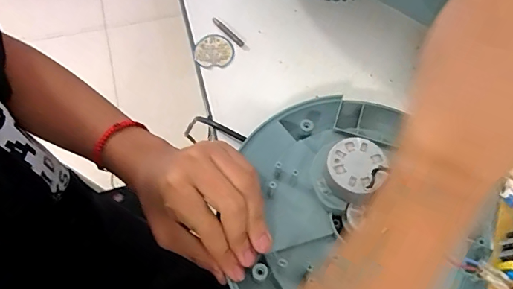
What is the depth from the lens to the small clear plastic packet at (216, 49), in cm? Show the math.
Opposite edges: (193, 51), (234, 51)
Physical size across the view ≈ 4.6 cm
Size in pixels = 234 - 193 = 41 px
Focal length ≈ 420 px
Distance from the camera = focal length × physical size / size in pixels = 420 × 4.6 / 41 = 47.1 cm
